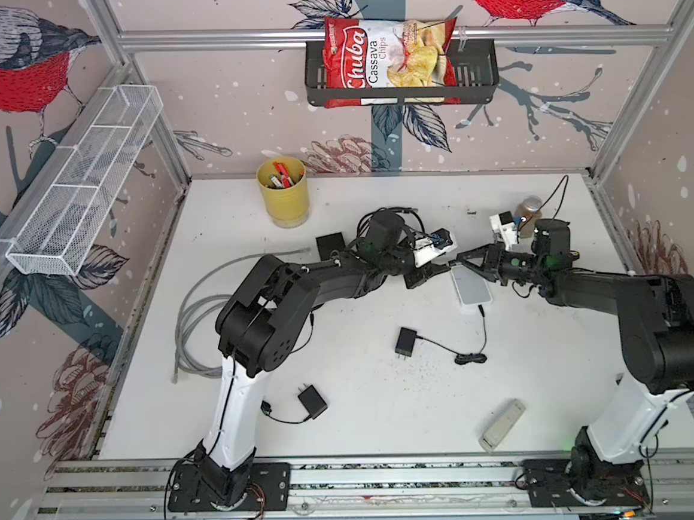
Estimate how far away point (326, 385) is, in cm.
85.8
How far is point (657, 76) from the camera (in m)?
1.004
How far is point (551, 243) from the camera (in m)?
0.784
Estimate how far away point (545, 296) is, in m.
0.760
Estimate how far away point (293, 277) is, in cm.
59.4
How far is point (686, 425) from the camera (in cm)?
81.8
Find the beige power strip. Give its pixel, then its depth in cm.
(510, 415), 79.0 cm
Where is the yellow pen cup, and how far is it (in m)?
(285, 189), 1.003 m
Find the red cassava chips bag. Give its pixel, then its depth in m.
(357, 52), 0.888 m
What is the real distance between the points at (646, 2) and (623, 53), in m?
0.115
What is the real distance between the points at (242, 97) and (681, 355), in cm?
100.3
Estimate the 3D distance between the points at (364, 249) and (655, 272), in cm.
73.2
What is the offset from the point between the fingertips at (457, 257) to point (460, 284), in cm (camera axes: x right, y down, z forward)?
1.5, 6.4, 4.6
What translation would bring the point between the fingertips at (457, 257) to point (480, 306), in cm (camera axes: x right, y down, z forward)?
5.5, 10.9, 2.3
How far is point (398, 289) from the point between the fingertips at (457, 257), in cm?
15.2
